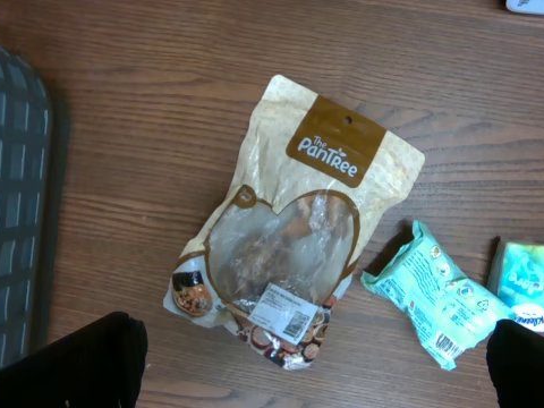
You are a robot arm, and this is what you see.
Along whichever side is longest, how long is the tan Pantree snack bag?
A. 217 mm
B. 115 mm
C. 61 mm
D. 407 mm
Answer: A. 217 mm
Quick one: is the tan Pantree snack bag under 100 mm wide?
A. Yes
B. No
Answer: B. No
